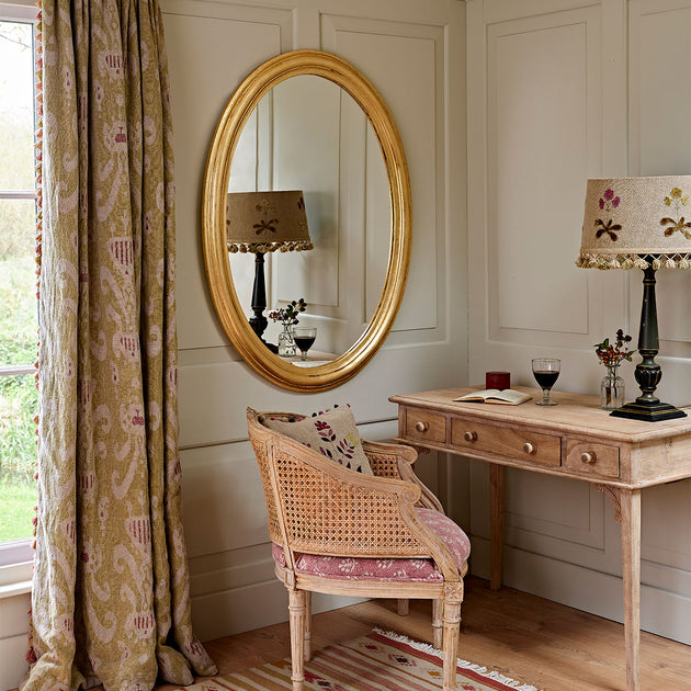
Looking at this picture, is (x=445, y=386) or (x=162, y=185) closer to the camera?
(x=162, y=185)

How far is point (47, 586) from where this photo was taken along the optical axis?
9.27 ft

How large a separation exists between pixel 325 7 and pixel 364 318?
1.20 metres

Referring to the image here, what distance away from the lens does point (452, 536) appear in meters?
2.80

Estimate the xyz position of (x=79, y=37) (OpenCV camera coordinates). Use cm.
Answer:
(-80, -93, 276)

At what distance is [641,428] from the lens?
2.73 metres

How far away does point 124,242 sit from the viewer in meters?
2.86

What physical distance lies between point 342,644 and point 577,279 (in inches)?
63.4

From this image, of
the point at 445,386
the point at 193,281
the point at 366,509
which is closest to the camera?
the point at 366,509

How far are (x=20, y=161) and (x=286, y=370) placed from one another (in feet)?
3.85

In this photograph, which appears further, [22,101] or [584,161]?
[584,161]

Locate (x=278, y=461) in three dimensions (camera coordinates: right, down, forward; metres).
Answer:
(-0.20, 0.35, 2.77)

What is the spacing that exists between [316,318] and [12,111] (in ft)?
4.18

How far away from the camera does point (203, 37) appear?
318cm

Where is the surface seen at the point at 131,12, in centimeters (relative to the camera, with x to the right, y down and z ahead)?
(-67, -104, 287)

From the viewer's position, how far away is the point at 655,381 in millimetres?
2912

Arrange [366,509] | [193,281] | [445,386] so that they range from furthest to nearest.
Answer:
1. [445,386]
2. [193,281]
3. [366,509]

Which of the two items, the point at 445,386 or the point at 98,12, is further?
the point at 445,386

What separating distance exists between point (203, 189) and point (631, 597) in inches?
76.1

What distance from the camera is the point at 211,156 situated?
320cm

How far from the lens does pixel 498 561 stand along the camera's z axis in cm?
377

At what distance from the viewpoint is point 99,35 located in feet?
9.18

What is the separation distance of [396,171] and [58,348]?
159cm
